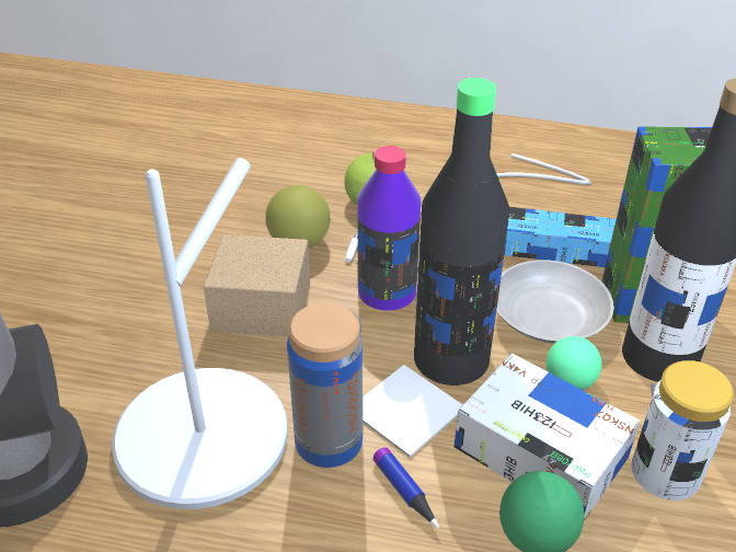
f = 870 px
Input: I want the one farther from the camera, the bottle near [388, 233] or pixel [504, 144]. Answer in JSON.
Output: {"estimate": "pixel [504, 144]"}
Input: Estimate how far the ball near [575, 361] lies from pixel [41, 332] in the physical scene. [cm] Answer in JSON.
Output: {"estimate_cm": 46.8}
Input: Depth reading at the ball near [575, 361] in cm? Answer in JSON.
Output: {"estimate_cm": 80.2}
